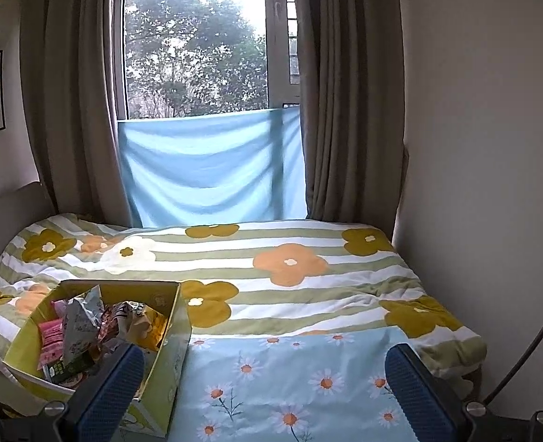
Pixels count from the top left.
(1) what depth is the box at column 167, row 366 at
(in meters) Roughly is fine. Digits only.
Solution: 0.4
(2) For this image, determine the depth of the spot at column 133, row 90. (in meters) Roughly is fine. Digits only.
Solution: 1.5
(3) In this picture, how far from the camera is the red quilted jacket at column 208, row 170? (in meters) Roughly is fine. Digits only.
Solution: Not in the image
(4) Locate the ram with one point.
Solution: Not in this picture
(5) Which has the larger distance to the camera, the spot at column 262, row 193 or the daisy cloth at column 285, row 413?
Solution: spot at column 262, row 193
